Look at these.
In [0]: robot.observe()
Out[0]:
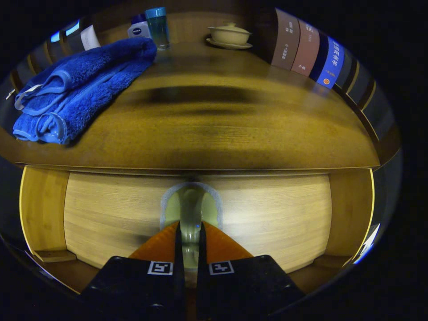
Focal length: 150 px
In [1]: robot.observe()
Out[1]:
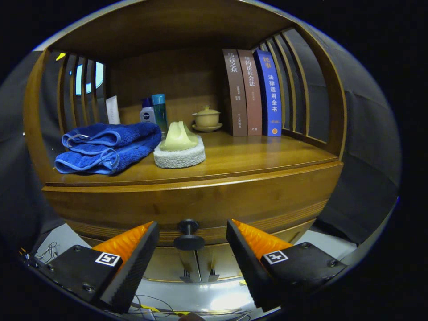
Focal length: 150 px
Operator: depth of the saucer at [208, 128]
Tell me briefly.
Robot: Maybe 38.8cm.
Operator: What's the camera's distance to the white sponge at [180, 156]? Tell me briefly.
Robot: 17.7cm, roughly.
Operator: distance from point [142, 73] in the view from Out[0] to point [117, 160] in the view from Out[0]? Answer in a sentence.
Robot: I get 12.9cm.
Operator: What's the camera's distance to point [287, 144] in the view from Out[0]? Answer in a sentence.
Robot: It's about 9.3cm away.
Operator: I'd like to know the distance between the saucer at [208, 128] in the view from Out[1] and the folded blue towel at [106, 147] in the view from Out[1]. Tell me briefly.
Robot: Close to 26.7cm.
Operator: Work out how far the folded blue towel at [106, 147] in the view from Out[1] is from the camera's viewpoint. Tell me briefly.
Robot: 17.9cm from the camera.
